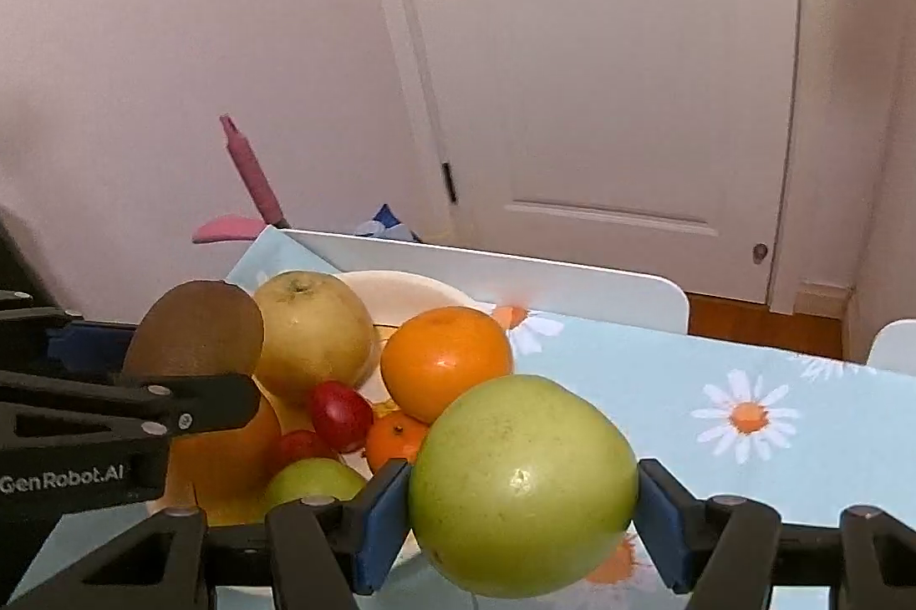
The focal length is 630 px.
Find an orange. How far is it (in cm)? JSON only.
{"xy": [447, 350], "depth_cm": 26.3}
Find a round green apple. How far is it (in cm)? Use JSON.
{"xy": [526, 482], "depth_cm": 11.6}
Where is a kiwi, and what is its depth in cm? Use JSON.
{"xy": [206, 327], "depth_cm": 18.9}
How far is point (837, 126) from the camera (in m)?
1.019
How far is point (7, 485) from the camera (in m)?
0.094
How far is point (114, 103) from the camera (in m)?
0.670
